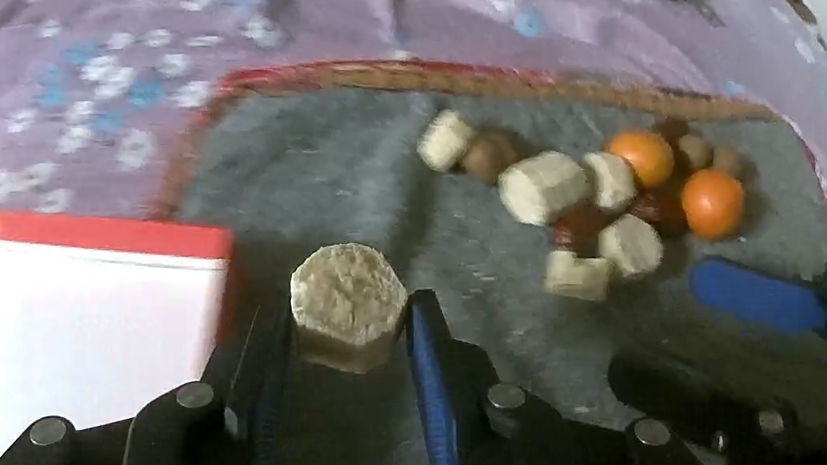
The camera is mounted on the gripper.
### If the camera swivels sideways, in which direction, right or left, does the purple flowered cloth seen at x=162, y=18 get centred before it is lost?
left

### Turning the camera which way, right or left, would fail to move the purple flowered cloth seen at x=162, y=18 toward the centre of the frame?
right

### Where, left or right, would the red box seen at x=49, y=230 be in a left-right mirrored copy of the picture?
right

